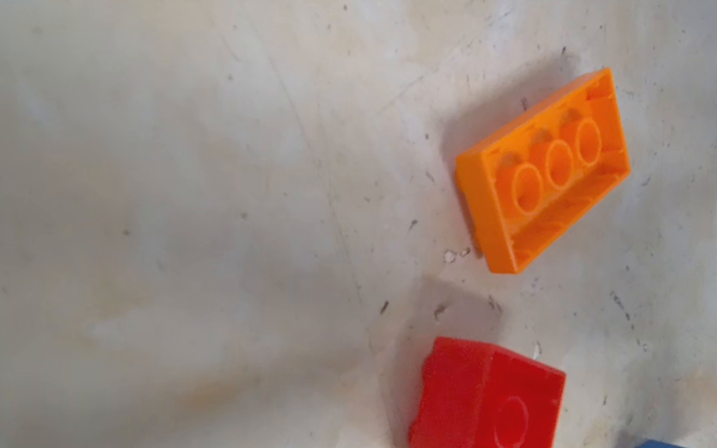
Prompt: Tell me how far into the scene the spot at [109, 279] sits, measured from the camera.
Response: 4.0 in

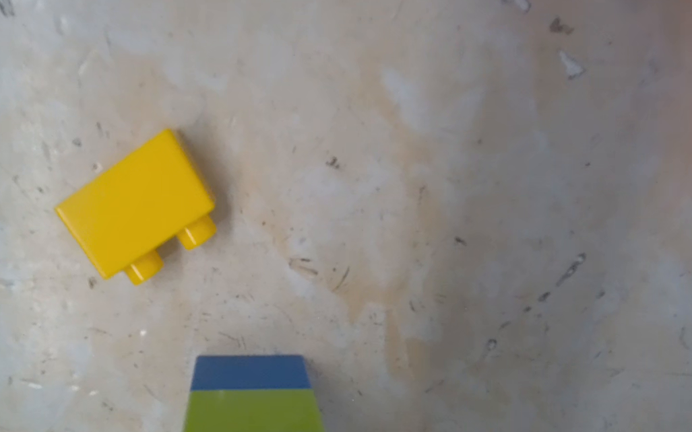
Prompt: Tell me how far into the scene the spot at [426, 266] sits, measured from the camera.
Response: 4.7 in

